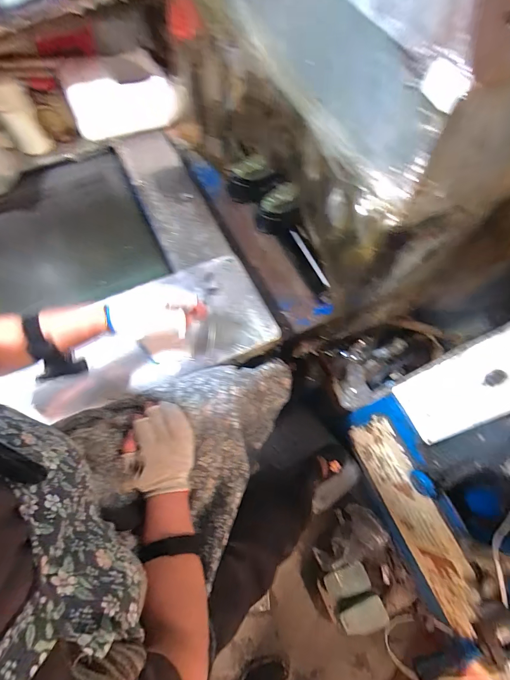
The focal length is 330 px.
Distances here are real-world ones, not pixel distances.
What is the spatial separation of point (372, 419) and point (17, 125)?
112.7cm

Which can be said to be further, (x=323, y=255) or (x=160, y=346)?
(x=323, y=255)

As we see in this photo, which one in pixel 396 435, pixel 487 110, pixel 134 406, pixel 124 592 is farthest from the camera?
pixel 396 435

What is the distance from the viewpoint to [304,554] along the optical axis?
114.6cm

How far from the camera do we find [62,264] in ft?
2.957

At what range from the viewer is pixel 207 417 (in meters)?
0.531

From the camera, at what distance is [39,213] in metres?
0.854

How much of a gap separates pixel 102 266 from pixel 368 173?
753mm

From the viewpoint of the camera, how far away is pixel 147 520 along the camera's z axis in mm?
447

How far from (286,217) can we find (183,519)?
66.9cm

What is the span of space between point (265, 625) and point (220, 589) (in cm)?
84.9

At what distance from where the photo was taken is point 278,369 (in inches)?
27.68

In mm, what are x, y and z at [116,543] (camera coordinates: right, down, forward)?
(-130, 191, 298)

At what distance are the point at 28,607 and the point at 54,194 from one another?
947mm

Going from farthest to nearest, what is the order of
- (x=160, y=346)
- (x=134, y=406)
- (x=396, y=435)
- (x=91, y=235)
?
(x=91, y=235) > (x=396, y=435) > (x=160, y=346) > (x=134, y=406)

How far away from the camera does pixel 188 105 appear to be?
2.867ft

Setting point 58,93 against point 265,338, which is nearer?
point 265,338

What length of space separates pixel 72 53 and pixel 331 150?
0.734 metres

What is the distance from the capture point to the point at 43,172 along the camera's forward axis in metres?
0.852

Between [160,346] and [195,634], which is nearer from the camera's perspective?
[195,634]

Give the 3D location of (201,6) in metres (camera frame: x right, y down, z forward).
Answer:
(-0.096, -0.594, 0.600)

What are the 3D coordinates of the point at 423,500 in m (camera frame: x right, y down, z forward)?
(0.392, 0.374, 0.750)

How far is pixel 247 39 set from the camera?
0.559 metres
